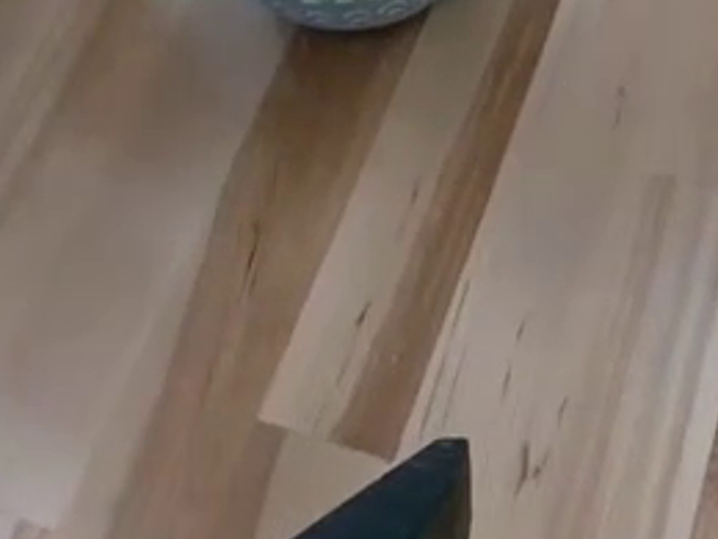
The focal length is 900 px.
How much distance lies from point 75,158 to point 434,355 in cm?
14.4

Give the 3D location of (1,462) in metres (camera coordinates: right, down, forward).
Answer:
(-0.103, 0.058, 0.291)

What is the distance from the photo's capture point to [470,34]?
31.8 cm

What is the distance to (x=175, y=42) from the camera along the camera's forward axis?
344 mm

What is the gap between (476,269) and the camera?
281mm

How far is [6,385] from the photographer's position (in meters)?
0.302

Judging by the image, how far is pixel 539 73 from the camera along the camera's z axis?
1.003ft

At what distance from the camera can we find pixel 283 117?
12.62 inches

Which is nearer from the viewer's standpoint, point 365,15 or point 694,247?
point 694,247

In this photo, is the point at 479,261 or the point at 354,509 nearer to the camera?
the point at 354,509

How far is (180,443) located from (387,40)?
0.501ft

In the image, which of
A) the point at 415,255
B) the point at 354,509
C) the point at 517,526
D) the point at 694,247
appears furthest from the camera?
the point at 415,255

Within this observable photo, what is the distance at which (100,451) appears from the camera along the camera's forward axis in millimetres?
285

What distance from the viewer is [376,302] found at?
28.4 cm

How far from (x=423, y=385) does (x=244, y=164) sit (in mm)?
100

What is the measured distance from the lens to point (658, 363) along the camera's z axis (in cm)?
25.5

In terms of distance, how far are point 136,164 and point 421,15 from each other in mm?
110

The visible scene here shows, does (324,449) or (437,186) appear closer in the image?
(324,449)

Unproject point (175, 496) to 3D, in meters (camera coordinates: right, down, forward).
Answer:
(-0.051, 0.066, 0.274)

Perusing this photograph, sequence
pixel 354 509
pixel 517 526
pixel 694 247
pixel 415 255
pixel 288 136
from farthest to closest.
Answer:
pixel 288 136 → pixel 415 255 → pixel 694 247 → pixel 517 526 → pixel 354 509

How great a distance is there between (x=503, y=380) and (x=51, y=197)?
0.541 feet

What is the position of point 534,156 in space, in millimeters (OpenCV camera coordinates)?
(58, -37, 293)

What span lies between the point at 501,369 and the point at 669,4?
0.146 meters
